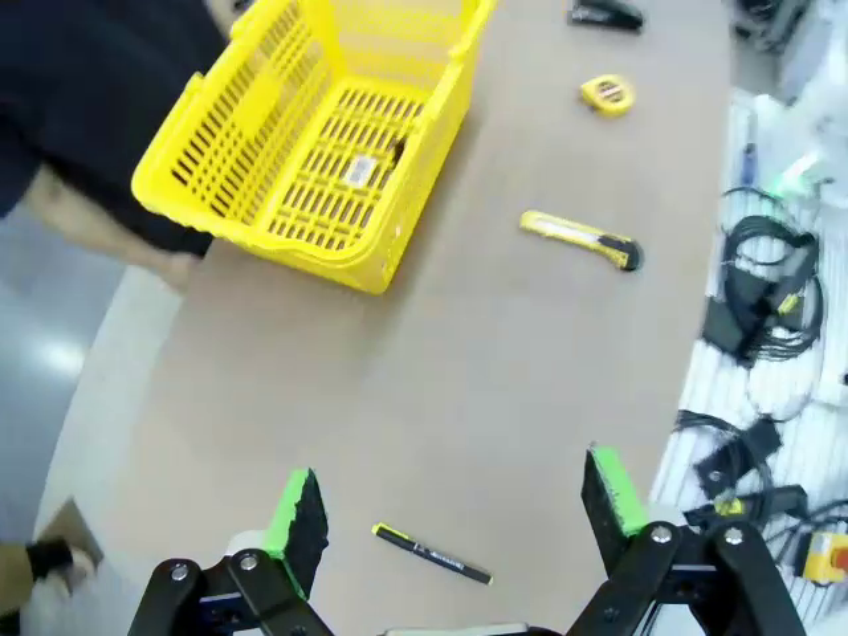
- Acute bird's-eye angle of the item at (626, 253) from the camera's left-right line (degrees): 25 degrees
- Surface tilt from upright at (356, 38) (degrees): 6 degrees
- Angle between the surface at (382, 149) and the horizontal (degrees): 1 degree
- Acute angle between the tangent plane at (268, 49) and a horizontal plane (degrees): 83 degrees
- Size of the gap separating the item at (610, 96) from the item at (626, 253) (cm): 16.6 cm
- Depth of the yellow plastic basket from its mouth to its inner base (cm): 18.8 cm
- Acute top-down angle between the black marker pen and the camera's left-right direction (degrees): 25 degrees
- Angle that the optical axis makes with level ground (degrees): 74 degrees
